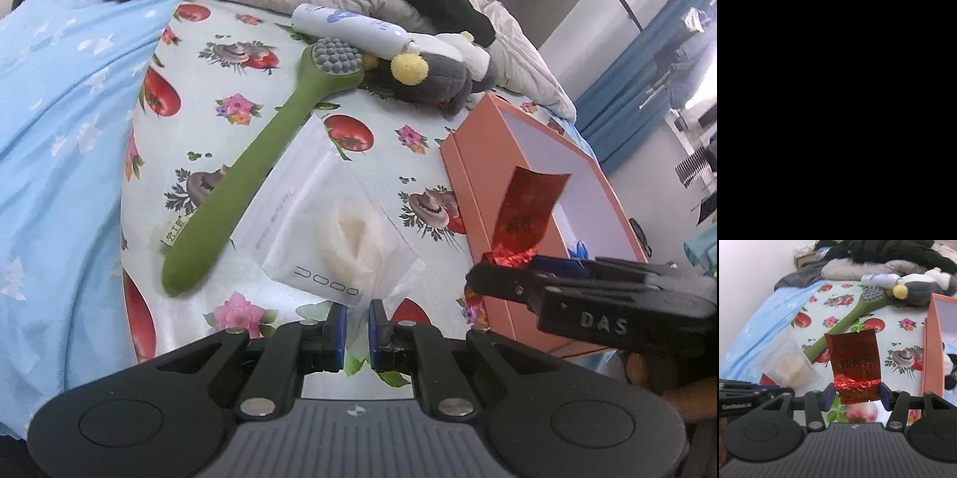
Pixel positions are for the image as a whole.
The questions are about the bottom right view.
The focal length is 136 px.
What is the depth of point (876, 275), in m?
0.453
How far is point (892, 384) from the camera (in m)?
0.291
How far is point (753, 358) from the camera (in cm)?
38.4
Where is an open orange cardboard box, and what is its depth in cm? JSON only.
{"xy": [931, 342], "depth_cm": 24.9}
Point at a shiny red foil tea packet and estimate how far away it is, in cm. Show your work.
Pixel: (855, 366)
Endpoints: (832, 370), (879, 362)
Apparent size = sqrt((879 - 832)**2 + (370 - 362)**2) = 48 px
Physical size ~ 4.5 cm
Distance from the camera = focal length * physical size / apparent size = 136 * 4.5 / 48 = 12.8 cm
